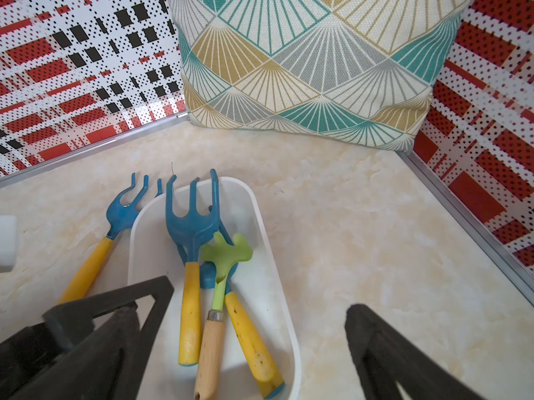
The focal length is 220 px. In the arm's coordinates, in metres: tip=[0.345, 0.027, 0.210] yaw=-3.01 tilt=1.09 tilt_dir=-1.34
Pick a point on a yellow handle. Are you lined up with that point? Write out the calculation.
Yellow handle: pixel (82, 279)
Going straight down, the gripper lands at: (269, 350)
Offset right in the image: about -0.258 m
Offset up in the image: about 0.080 m
Image right, in the arm's axes = (cos(yaw), sin(yaw)) = (cos(-3.01), sin(-3.01)) = (-0.991, -0.131)
Image up, in the arm's axes = (-sin(yaw), cos(yaw)) = (0.131, -0.991)
Move = offset right * image right + offset up * image up = -0.258 * (-0.991, -0.131) + 0.080 * (0.131, -0.991) = (0.266, -0.045) m
Target = tip + move = (0.345, 0.027) + (0.266, -0.045) = (0.611, -0.018) m
Length of the move = sqrt(0.266^2 + (-0.045)^2) = 0.270 m
Lined up (within 0.02 m)? 0.270 >= 0.02, so no
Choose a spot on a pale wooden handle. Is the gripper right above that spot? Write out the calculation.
Pale wooden handle: pixel (214, 327)
Going straight down, the gripper lands at: (269, 350)
Offset right in the image: about -0.059 m
Offset up in the image: about 0.020 m
Image right, in the arm's axes = (cos(yaw), sin(yaw)) = (cos(-3.01), sin(-3.01)) = (-0.991, -0.131)
Image up, in the arm's axes = (-sin(yaw), cos(yaw)) = (0.131, -0.991)
Move = offset right * image right + offset up * image up = -0.059 * (-0.991, -0.131) + 0.020 * (0.131, -0.991) = (0.061, -0.012) m
Target = tip + move = (0.345, 0.027) + (0.061, -0.012) = (0.406, 0.015) m
Length of the move = sqrt(0.061^2 + (-0.012)^2) = 0.062 m
Lined up (within 0.02 m)? 0.062 >= 0.02, so no
